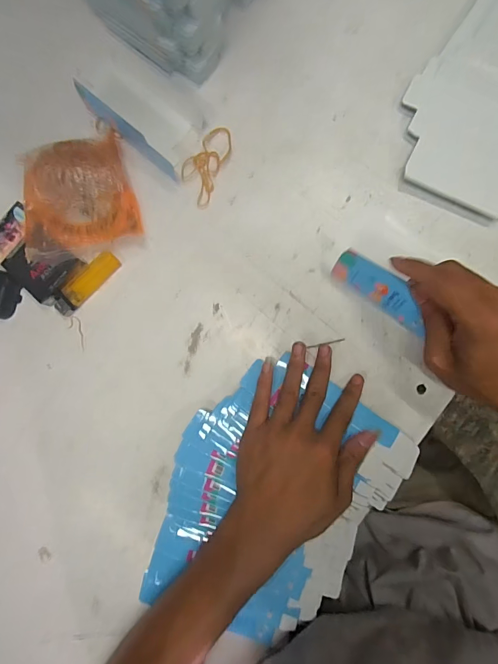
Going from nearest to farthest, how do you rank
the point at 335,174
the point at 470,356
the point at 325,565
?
the point at 470,356, the point at 325,565, the point at 335,174

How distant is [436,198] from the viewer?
1.185 feet

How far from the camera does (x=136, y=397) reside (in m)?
0.390

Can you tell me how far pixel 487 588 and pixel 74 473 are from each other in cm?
42.1

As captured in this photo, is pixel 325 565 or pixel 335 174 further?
pixel 335 174

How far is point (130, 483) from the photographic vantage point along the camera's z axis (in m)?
0.382

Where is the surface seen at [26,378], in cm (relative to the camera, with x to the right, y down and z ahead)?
(-23.8, 5.0, 40.0)

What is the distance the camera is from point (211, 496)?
0.349 meters

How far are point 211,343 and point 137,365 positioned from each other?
81mm

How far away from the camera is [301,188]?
383 mm

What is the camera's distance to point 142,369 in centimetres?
38.8

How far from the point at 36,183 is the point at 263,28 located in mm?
285

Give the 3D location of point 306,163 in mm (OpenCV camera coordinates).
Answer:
(59, -173, 384)

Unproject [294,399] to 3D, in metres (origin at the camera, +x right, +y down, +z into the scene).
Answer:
(0.041, 0.061, 0.340)

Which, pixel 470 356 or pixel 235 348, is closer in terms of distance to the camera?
pixel 470 356

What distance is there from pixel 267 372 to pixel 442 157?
26.5cm

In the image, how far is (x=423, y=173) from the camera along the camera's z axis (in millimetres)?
358

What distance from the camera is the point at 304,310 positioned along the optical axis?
0.373 metres

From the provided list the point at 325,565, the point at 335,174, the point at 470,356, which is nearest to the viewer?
the point at 470,356

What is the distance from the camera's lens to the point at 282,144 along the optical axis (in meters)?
0.387

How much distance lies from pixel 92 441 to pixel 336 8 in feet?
1.690

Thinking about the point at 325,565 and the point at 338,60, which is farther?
the point at 338,60

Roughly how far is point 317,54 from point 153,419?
414 mm
